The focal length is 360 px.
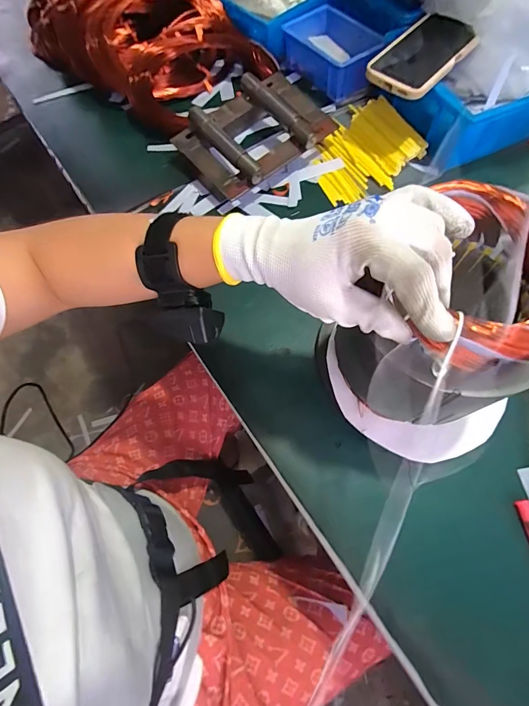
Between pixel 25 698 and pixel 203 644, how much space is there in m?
0.296

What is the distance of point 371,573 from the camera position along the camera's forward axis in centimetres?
24.4

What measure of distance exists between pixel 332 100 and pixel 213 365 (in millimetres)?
459

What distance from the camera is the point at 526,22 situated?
1.299 feet

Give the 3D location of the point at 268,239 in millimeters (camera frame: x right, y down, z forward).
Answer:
(3, -77, 242)

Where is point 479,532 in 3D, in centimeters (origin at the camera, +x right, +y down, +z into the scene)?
(20.6, 17.1, 34.3)

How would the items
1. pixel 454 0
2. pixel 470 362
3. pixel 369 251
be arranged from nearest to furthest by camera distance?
pixel 369 251, pixel 470 362, pixel 454 0

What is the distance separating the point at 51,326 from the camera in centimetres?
136.5

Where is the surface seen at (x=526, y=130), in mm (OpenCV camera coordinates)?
(369, -313, 505)

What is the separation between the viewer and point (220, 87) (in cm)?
59.0

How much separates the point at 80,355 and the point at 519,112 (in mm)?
1329

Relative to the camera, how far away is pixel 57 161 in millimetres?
566

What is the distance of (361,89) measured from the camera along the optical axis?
21.80 inches

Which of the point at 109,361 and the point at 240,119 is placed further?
the point at 109,361

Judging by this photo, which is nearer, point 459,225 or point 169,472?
point 459,225

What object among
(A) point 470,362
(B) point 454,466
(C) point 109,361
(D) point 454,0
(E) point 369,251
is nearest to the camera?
(E) point 369,251

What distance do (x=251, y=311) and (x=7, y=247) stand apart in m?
0.236

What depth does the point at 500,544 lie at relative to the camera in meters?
0.339

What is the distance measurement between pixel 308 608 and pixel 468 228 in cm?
50.5

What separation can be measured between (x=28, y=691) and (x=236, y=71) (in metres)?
0.768

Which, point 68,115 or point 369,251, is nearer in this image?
point 369,251

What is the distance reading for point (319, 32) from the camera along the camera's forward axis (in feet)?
1.912

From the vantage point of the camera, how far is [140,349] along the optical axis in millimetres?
1250
